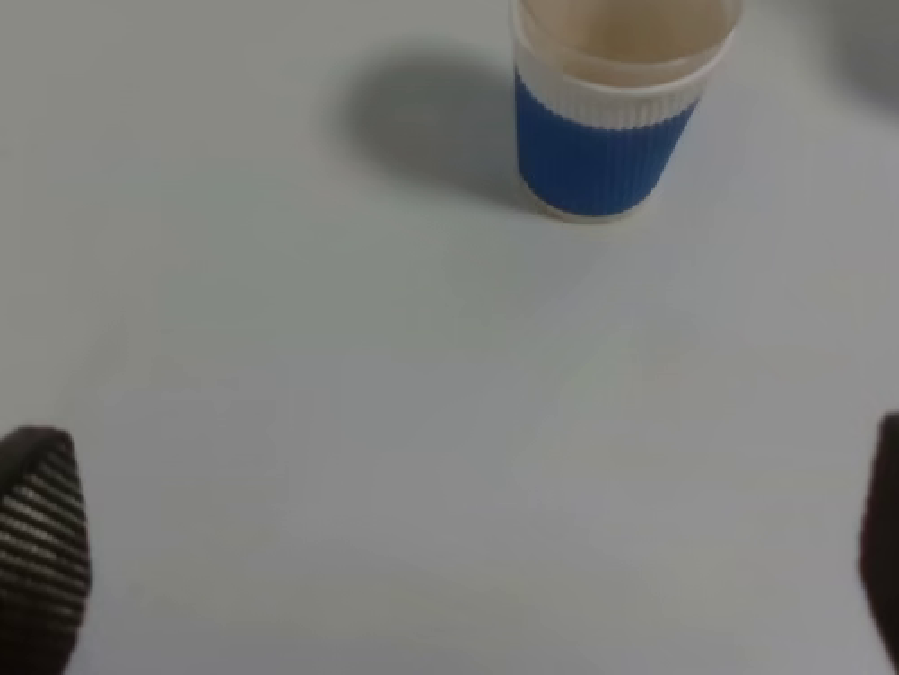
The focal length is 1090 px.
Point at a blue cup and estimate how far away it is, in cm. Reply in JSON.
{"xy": [619, 45], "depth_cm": 23.1}
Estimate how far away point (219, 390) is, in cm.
24.3
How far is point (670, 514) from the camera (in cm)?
22.6
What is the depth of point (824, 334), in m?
0.249
